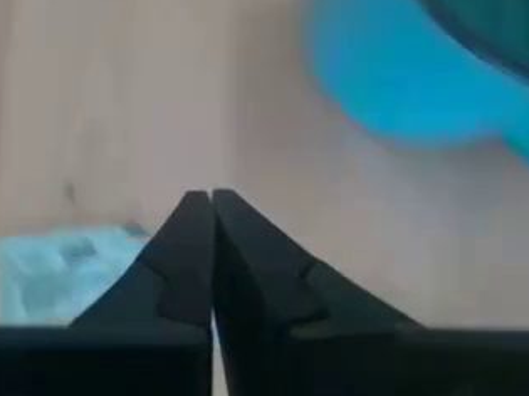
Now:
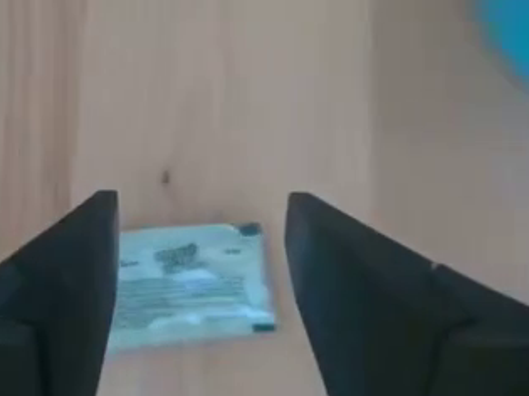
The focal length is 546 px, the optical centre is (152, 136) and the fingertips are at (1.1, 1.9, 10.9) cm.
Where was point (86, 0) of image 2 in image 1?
[9, 50]
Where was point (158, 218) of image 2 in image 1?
[63, 221]
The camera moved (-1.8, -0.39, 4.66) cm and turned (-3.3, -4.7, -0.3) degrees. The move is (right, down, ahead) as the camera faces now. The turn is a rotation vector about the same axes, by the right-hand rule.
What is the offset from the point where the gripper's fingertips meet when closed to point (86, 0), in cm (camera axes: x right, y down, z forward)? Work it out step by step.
In image 1: (9, 50)
Lens distortion: small
Corrected for the turn = (9, 50) rotated by (3.3, 4.7, 0.3) degrees = (55, 19)
Shift in x = 55 - 86 = -31 px
Pixels from centre = 55 - 152 = -97 px
Depth = (focal length * move right - pixels from centre * move ahead) / shift = (546 * (-1.8) - (-97) * 4.66) / (-31) = (-982.8 - (-452.02)) / (-31) = -530.78 / (-31) = 17.1 cm
Right of the camera = (x - centre x) * depth / focal length = (86 - 152) * 17.1 / 546 = -2.1 cm
Down from the camera = (y - centre y) * depth / focal length = (0 - 136) * 17.1 / 546 = -4.3 cm
From the fingertips = (right, down, depth) - fingertips = (-2.1, -4.3, 17.1) - (1.1, 1.9, 10.9) = (-3.2, -6.2, 6.2) cm
If I closed now, would that point be between the fingertips? no
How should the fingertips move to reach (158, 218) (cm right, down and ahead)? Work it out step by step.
In image 1: (63, 221)
Lens distortion: small
Corrected for the turn = (63, 221) rotated by (3.3, 4.7, 0.3) degrees = (109, 188)
Shift in x = 109 - 158 = -49 px
Pixels from centre = 109 - 152 = -43 px
Depth = (focal length * move right - pixels from centre * move ahead) / shift = (546 * (-1.8) - (-43) * 4.66) / (-49) = (-982.8 - (-200.38)) / (-49) = -782.42 / (-49) = 16.0 cm
Right of the camera = (x - centre x) * depth / focal length = (158 - 152) * 16.0 / 546 = 0.2 cm
Down from the camera = (y - centre y) * depth / focal length = (218 - 136) * 16.0 / 546 = 2.4 cm
From the fingertips = (right, down, depth) - fingertips = (0.2, 2.4, 16.0) - (1.1, 1.9, 10.9) = (-0.9, 0.5, 5.1) cm
If I closed now, would that point be between the fingertips? no
